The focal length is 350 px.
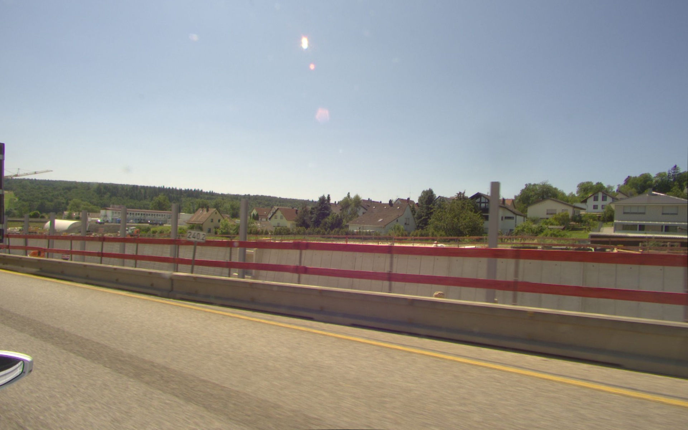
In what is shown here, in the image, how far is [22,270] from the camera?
11.4 metres

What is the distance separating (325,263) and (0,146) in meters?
30.0

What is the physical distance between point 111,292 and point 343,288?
29.8 metres

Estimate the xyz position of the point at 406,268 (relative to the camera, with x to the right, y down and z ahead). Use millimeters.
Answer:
(5976, 4328, 33992)

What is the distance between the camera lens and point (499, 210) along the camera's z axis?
31.6 ft

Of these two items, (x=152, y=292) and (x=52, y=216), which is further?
(x=52, y=216)

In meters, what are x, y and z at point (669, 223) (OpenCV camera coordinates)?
(51.65, 0.27, 55.95)

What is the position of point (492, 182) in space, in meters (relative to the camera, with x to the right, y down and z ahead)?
(4.05, -1.02, 9.65)

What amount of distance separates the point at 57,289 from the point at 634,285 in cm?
3183

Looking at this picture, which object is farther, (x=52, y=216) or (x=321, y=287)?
(x=321, y=287)

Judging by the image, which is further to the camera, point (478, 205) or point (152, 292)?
point (478, 205)

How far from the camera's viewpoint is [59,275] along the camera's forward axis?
10139mm

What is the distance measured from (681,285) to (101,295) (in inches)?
1258

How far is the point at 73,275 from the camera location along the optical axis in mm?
9782

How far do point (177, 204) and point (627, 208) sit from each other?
71.3 meters

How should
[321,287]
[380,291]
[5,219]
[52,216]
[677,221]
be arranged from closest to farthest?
[5,219] → [52,216] → [380,291] → [321,287] → [677,221]

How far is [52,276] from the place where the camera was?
10.4 meters

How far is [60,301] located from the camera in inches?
278

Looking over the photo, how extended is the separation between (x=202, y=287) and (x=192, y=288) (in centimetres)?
33

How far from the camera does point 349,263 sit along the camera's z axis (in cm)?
3717

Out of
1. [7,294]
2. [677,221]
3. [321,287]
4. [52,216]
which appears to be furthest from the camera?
[677,221]

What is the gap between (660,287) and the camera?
23937mm

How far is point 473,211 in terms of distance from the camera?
59878 mm
